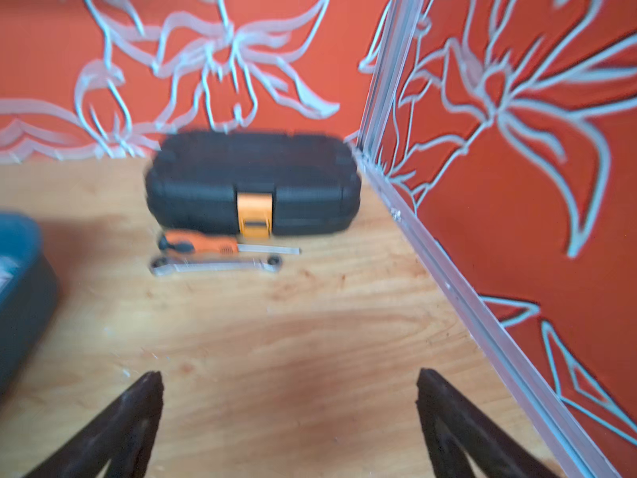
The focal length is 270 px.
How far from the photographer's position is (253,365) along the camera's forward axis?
223 millimetres

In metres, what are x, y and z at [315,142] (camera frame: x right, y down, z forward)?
(-0.005, -0.122, 0.360)

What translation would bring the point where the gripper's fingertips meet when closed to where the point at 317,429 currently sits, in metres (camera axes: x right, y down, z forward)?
(0.008, 0.083, 0.106)

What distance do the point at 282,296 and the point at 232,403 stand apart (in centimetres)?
10.0

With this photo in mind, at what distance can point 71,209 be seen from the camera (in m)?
0.306

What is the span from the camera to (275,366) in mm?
226

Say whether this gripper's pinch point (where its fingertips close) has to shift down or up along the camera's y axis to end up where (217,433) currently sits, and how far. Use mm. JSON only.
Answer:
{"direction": "down", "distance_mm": 81}

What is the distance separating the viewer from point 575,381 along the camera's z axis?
29.1 centimetres

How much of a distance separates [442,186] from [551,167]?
5.47 inches

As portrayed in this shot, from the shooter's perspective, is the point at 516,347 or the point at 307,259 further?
the point at 516,347

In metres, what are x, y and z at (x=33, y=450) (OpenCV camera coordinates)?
(-0.190, 0.132, 0.161)

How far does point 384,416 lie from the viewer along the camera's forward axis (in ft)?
0.709

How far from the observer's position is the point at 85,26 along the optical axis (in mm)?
324

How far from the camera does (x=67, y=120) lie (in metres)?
0.375

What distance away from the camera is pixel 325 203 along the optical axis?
29.4cm

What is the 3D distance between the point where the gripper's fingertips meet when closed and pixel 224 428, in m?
0.138

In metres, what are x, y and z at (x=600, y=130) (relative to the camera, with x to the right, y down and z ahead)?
(0.232, -0.084, 0.247)

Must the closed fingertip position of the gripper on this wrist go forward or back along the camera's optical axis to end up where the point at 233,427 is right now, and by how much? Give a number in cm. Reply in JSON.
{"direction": "forward", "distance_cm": 9.7}

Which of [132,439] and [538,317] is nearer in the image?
[132,439]

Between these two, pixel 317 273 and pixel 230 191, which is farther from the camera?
pixel 317 273

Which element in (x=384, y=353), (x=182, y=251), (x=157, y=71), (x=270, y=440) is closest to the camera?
(x=270, y=440)

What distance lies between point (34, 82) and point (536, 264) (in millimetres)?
680

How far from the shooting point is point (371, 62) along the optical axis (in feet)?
1.558

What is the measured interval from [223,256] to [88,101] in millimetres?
336

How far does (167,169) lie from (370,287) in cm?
25.2

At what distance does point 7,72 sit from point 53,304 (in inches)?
13.80

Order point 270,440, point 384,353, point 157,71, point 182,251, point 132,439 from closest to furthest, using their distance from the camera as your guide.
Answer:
point 132,439, point 270,440, point 384,353, point 182,251, point 157,71
